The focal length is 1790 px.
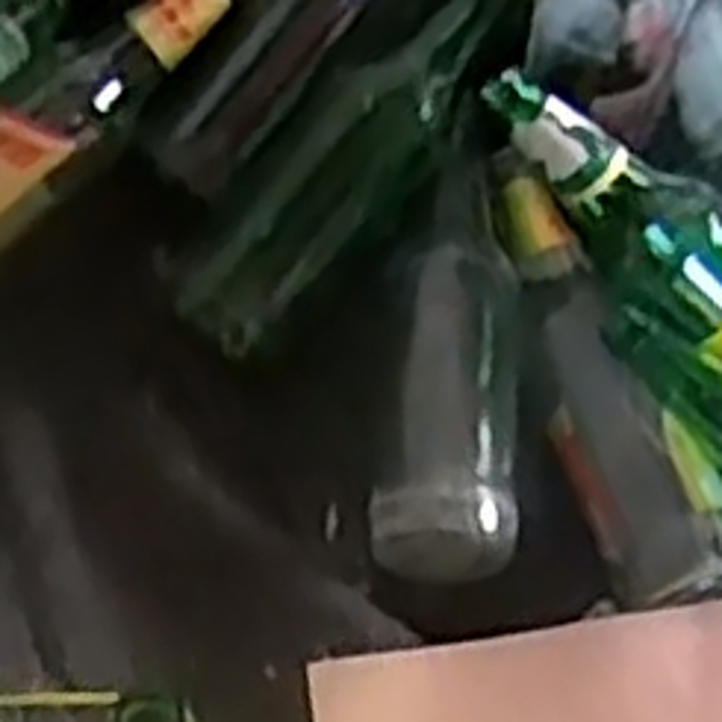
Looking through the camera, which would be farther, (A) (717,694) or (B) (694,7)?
(B) (694,7)

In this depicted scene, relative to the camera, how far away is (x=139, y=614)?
0.844 metres

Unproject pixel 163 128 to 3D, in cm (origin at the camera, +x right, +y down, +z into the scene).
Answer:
(-9.9, -11.7, 89.8)

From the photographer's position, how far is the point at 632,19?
0.861m

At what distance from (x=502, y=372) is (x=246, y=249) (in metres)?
0.141

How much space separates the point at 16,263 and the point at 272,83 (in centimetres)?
16.2

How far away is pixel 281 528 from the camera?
2.830 feet

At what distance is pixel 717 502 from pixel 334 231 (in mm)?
226

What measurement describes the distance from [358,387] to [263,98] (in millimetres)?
161

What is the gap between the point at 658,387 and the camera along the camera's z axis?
844 mm

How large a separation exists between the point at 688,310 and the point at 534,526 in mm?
125

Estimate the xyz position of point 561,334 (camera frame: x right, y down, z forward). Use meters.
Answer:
(0.097, -0.013, 0.875)

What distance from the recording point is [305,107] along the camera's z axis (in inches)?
36.22

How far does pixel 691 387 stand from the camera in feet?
2.770

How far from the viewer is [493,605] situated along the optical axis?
2.808ft

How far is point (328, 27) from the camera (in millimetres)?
934

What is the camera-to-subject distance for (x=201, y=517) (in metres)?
0.839

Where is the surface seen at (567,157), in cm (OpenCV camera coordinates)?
(9.3, -9.2, 82.5)

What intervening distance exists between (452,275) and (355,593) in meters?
0.166
